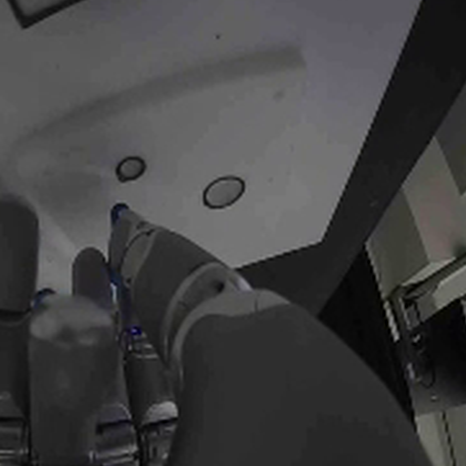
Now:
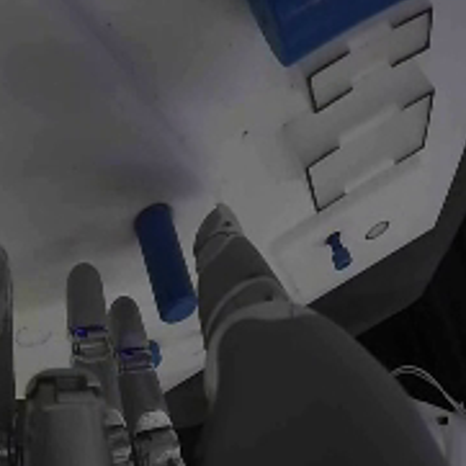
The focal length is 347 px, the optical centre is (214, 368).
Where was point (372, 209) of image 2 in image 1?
[208, 136]
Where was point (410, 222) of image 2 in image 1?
[285, 213]
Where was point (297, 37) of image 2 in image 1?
moved
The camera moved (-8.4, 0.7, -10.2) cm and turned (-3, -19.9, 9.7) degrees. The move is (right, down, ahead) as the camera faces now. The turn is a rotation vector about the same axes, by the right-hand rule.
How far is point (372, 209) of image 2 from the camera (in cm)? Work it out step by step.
Same point in image 1: (208, 136)
Lens distortion: too large to triangulate
Depth ≈ 22.1 cm
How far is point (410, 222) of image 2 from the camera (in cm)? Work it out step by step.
Same point in image 1: (285, 213)
Lens distortion: too large to triangulate
Depth ≈ 28.3 cm
